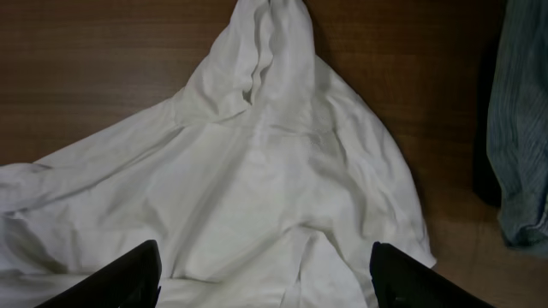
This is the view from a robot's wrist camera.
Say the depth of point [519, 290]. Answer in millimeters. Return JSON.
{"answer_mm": 225}
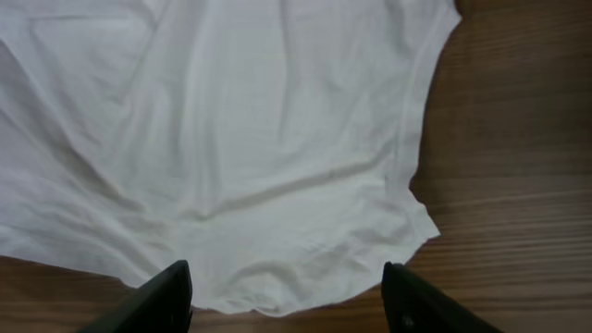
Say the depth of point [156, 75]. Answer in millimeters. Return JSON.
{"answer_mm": 289}
